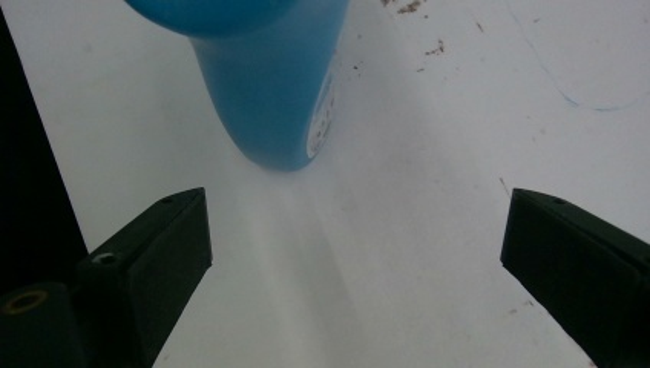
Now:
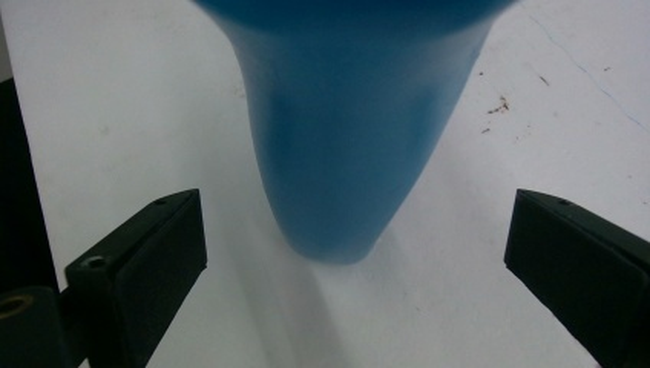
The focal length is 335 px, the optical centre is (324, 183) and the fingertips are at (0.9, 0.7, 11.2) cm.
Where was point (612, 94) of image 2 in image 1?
[534, 44]
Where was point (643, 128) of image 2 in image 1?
[550, 77]
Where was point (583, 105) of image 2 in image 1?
[507, 52]
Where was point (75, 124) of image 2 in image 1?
[61, 41]
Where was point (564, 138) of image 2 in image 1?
[485, 81]
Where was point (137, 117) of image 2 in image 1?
[116, 37]
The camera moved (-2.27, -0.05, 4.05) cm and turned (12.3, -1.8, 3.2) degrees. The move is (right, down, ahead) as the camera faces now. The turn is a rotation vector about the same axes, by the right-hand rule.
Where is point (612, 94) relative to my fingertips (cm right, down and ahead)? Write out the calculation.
Match in image 1: (534, 44)
Lens distortion: small
Corrected for the turn = (534, 44) rotated by (-12.3, 1.8, -3.2) degrees = (529, 110)
Disparity in x = 529 − 612 = -83 px
Pixels from centre = 529 − 324 = 205 px
Depth = (focal length × move right − pixels from centre × move ahead) / disparity = (335 × (-2.27) − 205 × 4.05) / (-83) = (-760.45 − 830.25) / (-83) = -1590.7 / (-83) = 19.2 cm
Right of the camera ≈ 16.7 cm
Down from the camera ≈ -5.2 cm
From the fingertips = (right, down, depth) − fingertips = (16.7, -5.2, 19.2) − (0.9, 0.7, 11.2) = (15.8, -5.9, 8.0) cm
Between the fingers? no
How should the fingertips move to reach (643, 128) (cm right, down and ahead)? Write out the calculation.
Match in image 1: (550, 77)
Lens distortion: small
Corrected for the turn = (550, 77) rotated by (-12.3, 1.8, -3.2) degrees = (550, 139)
Disparity in x = 550 − 643 = -93 px
Pixels from centre = 550 − 324 = 226 px
Depth = (focal length × move right − pixels from centre × move ahead) / disparity = (335 × (-2.27) − 226 × 4.05) / (-93) = (-760.45 − 915.3) / (-93) = -1675.75 / (-93) = 18.0 cm
Right of the camera ≈ 17.3 cm
Down from the camera ≈ -3.0 cm
From the fingertips = (right, down, depth) − fingertips = (17.3, -3.0, 18.0) − (0.9, 0.7, 11.2) = (16.4, -3.7, 6.8) cm
Between the fingers? no
